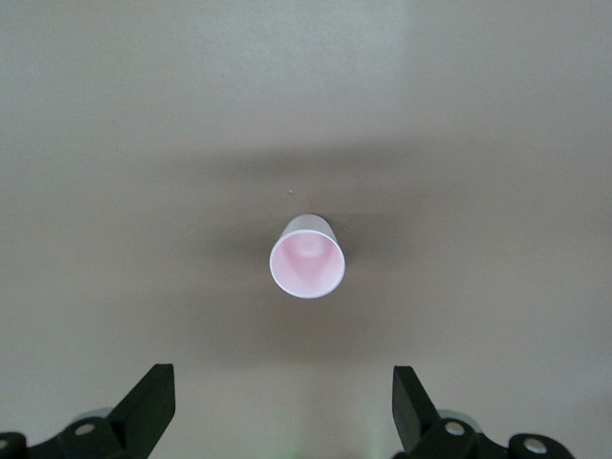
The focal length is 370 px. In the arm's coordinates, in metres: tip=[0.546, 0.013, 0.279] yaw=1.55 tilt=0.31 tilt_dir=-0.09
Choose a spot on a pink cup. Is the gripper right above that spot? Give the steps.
Pink cup: at (307, 257)
Where the gripper would land: (304, 190)
Error right in the picture ≈ 0.002 m
Error up in the picture ≈ -0.079 m
Picture right, in the arm's axes = (cos(yaw), sin(yaw)) = (cos(1.55), sin(1.55)) = (0.021, 1.000)
Picture up, in the arm's axes = (-sin(yaw), cos(yaw)) = (-1.000, 0.021)
Move = error right × picture right + error up × picture up = 0.002 × (0.021, 1.000) + (-0.079) × (-1.000, 0.021) = (0.079, 0.000) m
Target = tip + move = (0.546, 0.013) + (0.079, 0.000) = (0.625, 0.013) m
Length of the move = √(0.079² + 0.000²) = 0.079 m
Lined up (within 0.02 m)? 0.079 ≥ 0.02, so no
